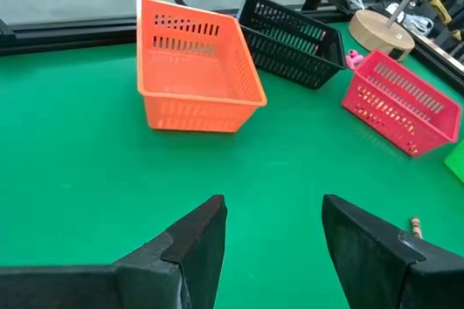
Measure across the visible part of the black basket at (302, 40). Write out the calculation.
Real size ≈ 14.8 cm
Opposite edges: (242, 25), (344, 66)
Size in the image = √((344 - 242)² + (66 - 25)²) = 110 px
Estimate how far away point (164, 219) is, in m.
0.234
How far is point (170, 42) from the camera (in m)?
0.344
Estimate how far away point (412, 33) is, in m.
0.669
